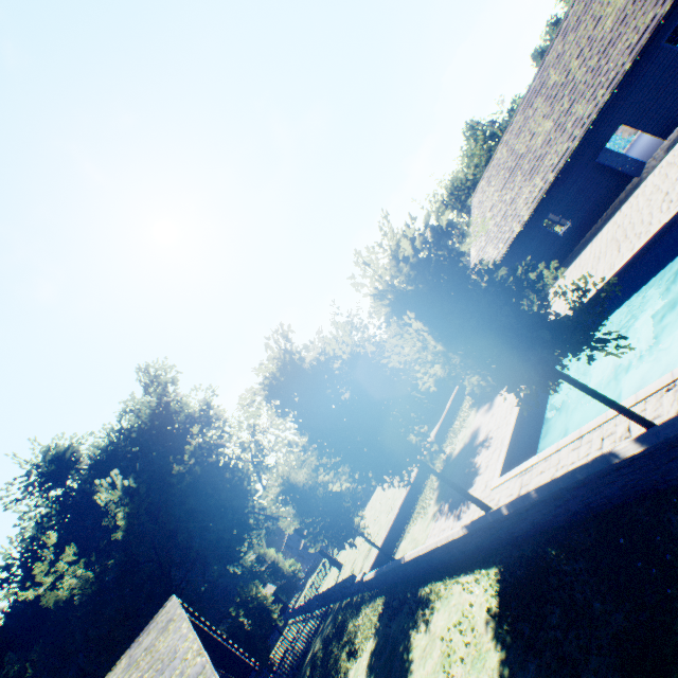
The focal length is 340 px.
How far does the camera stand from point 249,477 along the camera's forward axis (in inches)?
1331

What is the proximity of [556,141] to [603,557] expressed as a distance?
2239 centimetres

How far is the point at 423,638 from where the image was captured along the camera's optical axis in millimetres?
9852

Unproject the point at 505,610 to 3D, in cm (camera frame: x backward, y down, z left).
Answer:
(-721, 578, -355)

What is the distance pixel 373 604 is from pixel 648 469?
51.8 feet

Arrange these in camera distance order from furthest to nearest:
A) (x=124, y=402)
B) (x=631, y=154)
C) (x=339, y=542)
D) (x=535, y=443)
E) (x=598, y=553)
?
(x=124, y=402) > (x=631, y=154) > (x=339, y=542) > (x=535, y=443) > (x=598, y=553)

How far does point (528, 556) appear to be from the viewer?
7.57m

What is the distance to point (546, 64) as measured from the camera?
20.9 meters

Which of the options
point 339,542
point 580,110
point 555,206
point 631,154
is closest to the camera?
point 339,542

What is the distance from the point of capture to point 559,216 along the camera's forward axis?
2103cm

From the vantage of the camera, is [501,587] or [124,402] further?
[124,402]

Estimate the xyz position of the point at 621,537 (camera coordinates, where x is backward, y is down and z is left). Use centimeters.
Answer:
(-556, 326, -463)

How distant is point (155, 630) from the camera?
5.33m

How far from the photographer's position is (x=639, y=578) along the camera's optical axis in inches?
193

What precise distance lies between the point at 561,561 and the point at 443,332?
5175 millimetres

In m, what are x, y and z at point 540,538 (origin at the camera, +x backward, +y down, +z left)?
(-7.46, 4.40, -4.44)

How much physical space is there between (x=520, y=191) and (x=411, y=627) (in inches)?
959

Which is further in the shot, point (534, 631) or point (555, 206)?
point (555, 206)

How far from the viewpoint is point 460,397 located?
26672 mm

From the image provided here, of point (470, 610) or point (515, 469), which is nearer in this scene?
point (470, 610)

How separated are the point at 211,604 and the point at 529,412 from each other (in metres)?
75.7

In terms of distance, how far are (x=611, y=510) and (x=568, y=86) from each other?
23.3m

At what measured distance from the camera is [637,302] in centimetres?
1288
